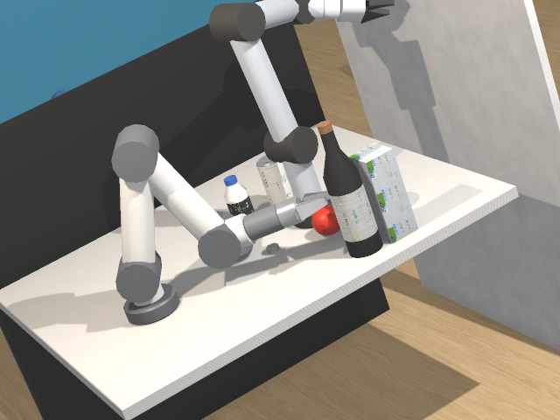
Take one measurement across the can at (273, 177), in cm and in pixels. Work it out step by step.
Actual span ≈ 5.8 cm
Edge pixels: (262, 182), (285, 174)
Span in pixels = sqrt((285 - 262)^2 + (182 - 174)^2) = 24 px
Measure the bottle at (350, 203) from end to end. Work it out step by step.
Actual span ≈ 30.8 cm
Edge pixels: (322, 121), (368, 255)
Span in pixels = sqrt((368 - 322)^2 + (255 - 121)^2) = 142 px
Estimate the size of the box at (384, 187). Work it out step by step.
Actual span ≈ 20.8 cm
Edge pixels: (368, 146), (404, 236)
Span in pixels = sqrt((404 - 368)^2 + (236 - 146)^2) = 97 px
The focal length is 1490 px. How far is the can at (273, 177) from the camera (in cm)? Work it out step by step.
Depth = focal length * actual span / span in pixels = 1490 * 5.8 / 24 = 360.1 cm
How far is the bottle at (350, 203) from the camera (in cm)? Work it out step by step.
Depth = focal length * actual span / span in pixels = 1490 * 30.8 / 142 = 323.2 cm
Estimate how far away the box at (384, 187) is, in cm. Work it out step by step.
Depth = focal length * actual span / span in pixels = 1490 * 20.8 / 97 = 319.5 cm
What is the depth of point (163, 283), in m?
3.288
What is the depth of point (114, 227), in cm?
376.3
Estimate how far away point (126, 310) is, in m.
3.230
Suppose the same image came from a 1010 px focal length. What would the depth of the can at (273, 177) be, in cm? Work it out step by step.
Depth = focal length * actual span / span in pixels = 1010 * 5.8 / 24 = 244.1 cm
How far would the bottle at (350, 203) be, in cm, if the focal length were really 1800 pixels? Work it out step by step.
Depth = focal length * actual span / span in pixels = 1800 * 30.8 / 142 = 390.4 cm
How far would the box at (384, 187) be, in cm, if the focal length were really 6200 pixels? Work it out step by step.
Depth = focal length * actual span / span in pixels = 6200 * 20.8 / 97 = 1329.5 cm
